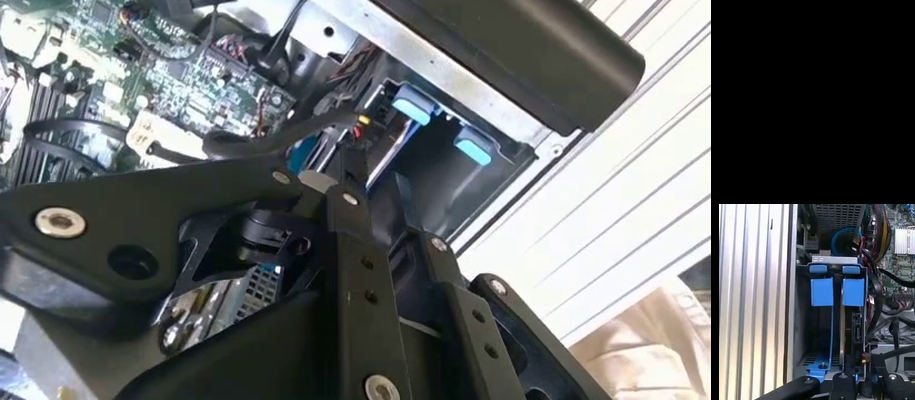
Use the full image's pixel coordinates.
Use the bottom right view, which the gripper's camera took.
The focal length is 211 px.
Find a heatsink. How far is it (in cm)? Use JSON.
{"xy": [908, 240], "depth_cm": 33.6}
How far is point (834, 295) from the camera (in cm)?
21.2
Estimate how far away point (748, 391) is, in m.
0.35
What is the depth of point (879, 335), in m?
0.34
